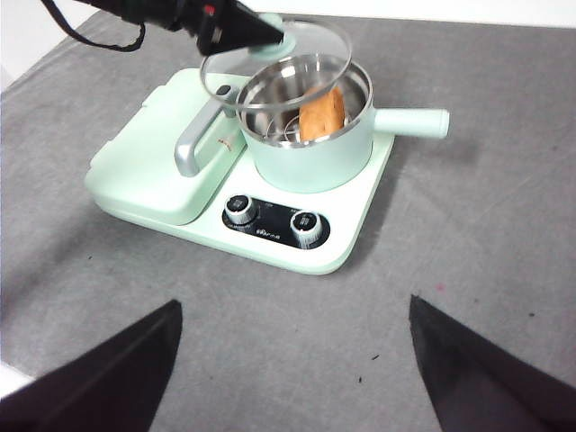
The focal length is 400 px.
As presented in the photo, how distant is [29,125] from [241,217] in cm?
56.2

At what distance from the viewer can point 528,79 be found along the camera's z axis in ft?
2.011

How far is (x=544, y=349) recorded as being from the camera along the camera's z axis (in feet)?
1.285

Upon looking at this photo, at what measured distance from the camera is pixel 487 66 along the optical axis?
2.120ft

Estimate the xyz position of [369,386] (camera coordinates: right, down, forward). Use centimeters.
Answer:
(7.2, 16.8, 39.8)

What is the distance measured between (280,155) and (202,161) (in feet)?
0.355

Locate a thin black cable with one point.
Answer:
(85,40)

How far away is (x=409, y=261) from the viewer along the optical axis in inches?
18.53

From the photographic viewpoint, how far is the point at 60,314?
510 mm

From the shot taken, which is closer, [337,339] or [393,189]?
[337,339]

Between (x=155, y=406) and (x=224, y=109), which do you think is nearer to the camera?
(x=155, y=406)

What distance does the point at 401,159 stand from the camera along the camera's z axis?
1.849 ft

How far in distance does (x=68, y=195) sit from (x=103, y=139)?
12.5cm

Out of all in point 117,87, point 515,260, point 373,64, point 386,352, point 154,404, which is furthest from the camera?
point 117,87

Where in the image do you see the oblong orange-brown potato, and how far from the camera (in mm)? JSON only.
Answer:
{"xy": [321, 114], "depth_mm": 453}

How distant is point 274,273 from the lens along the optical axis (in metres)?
0.491

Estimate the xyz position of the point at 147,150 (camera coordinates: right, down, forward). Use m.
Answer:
(-0.193, -0.084, 0.531)

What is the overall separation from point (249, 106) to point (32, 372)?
397 millimetres

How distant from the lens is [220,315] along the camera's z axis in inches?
18.50
